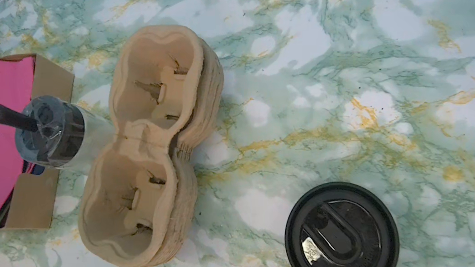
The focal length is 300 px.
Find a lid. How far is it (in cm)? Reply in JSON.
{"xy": [340, 231], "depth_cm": 23.6}
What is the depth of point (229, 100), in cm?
35.0
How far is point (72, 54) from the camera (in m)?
0.448
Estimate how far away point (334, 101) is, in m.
0.312
